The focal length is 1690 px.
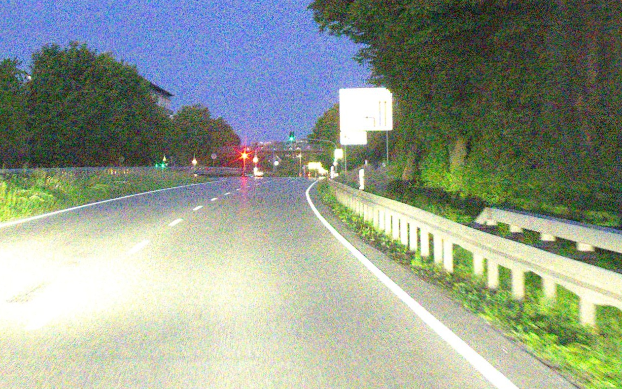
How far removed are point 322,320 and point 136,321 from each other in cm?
171

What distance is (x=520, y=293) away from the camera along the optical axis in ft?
64.8

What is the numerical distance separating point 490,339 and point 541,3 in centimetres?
1492

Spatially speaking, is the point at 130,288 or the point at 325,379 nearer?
the point at 325,379

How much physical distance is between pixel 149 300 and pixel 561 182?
12.2 metres

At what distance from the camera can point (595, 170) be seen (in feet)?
78.7

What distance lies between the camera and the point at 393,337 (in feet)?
46.5

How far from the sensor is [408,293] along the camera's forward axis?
61.7 feet

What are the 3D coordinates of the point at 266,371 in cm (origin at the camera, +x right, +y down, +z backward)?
(-31, 124, -1183)

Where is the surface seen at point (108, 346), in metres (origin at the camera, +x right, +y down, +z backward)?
(-1.61, 1.20, -13.33)

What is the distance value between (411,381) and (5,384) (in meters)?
2.73

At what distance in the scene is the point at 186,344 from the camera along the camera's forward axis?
13499 millimetres

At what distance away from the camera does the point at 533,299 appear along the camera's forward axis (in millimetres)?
19438

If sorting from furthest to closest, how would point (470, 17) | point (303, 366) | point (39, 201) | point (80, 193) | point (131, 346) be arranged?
point (80, 193) → point (39, 201) → point (470, 17) → point (131, 346) → point (303, 366)

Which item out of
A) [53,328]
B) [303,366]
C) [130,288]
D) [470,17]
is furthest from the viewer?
[470,17]

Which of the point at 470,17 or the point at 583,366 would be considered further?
the point at 470,17

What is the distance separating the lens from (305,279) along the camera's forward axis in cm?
2086

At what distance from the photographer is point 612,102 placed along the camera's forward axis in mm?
25799

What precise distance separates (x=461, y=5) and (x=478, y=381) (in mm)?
20161

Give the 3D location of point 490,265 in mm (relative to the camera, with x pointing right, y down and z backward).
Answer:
(2407, 947, -22803)

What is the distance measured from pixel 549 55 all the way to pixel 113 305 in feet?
53.6

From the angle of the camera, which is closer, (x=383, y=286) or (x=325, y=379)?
(x=325, y=379)

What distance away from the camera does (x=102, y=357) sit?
12563 millimetres
